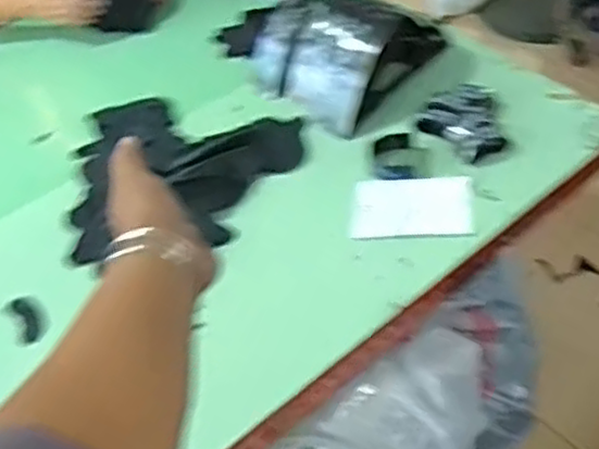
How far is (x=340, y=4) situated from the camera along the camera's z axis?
119.8 centimetres

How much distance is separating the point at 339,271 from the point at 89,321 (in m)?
0.567

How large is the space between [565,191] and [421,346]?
0.300 metres

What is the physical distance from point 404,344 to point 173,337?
1.680 feet

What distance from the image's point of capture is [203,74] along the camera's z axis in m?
1.382

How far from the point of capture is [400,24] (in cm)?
114.8

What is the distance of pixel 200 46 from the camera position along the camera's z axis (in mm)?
1408

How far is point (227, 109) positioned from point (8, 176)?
13.91 inches

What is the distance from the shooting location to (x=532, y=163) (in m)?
1.030

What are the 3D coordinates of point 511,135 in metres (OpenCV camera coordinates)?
(0.311, -0.130, 1.072)

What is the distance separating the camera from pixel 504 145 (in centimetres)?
106.4

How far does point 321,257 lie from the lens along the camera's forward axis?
1.001 meters

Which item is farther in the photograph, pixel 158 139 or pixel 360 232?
pixel 158 139

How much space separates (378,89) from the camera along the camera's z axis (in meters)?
1.180

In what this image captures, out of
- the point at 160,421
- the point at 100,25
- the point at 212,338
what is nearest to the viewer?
the point at 160,421

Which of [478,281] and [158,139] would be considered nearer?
[478,281]

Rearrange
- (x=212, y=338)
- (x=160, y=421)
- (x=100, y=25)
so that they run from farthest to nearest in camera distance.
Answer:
(x=100, y=25) > (x=212, y=338) > (x=160, y=421)

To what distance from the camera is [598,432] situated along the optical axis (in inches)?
64.42

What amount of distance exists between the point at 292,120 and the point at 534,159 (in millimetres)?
385

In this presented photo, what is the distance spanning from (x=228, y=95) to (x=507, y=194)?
52.3cm

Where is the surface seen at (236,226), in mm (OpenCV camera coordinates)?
(-82, 1, 1043)

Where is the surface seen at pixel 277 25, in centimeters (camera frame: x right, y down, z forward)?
(-3.4, -33.1, 124.3)

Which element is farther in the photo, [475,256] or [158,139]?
[158,139]
